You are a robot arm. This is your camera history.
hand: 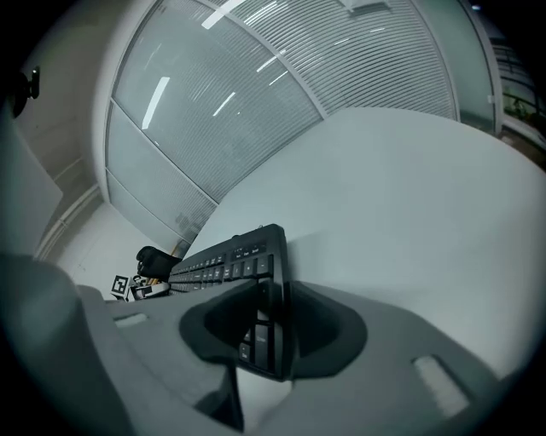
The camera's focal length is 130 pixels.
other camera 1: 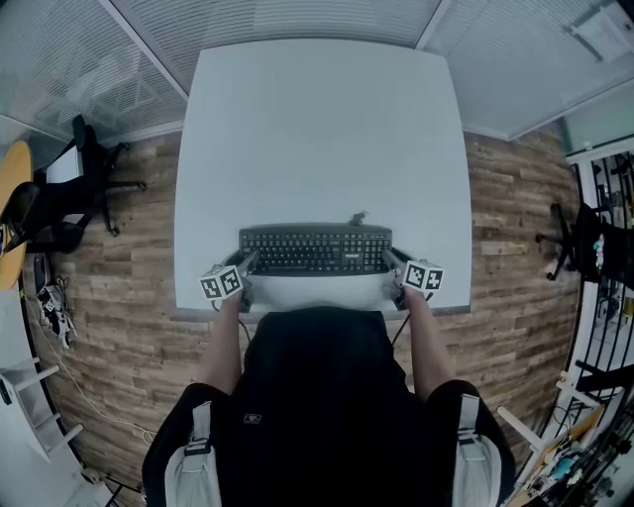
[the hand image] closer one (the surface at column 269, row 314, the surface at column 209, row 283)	The surface at column 269, row 314.
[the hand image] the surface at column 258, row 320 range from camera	8.8 centimeters.
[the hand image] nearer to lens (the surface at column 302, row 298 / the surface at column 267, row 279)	The surface at column 302, row 298.
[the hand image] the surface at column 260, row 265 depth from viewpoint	10.9 centimeters.
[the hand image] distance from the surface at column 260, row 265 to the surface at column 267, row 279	1.4 centimeters.
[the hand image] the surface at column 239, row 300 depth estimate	7.3 centimeters.
